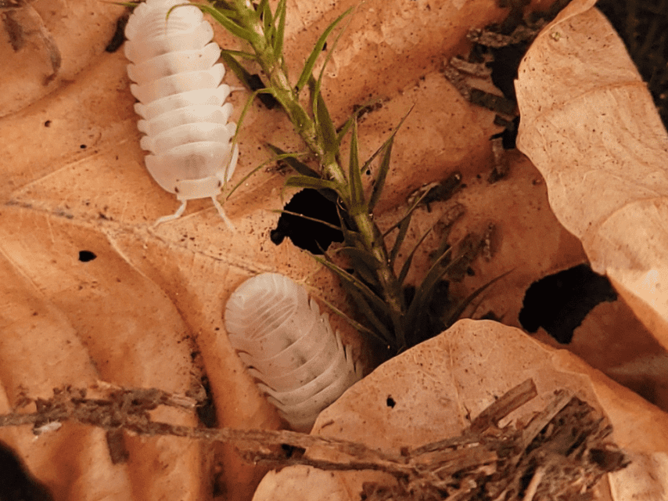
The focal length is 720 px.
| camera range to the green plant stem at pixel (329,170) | 4.8 centimeters |
